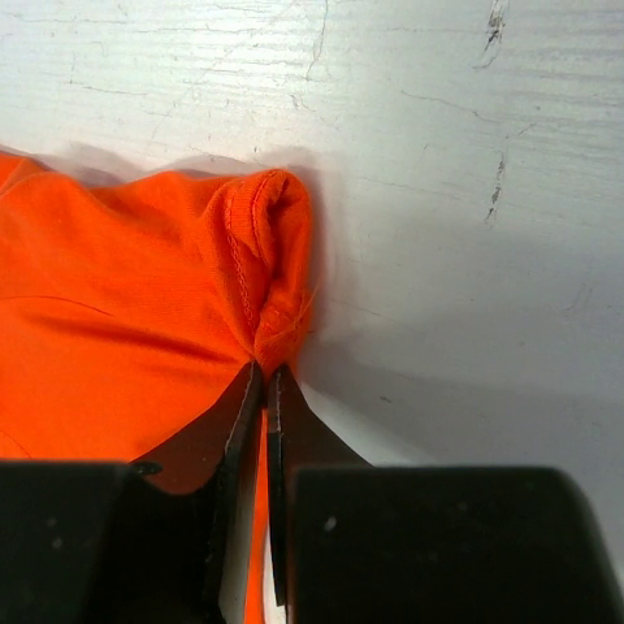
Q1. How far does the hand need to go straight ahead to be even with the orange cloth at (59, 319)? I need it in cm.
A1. Roughly 5.4 cm.

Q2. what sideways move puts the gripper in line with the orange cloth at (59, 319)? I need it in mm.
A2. Maybe 91 mm left.

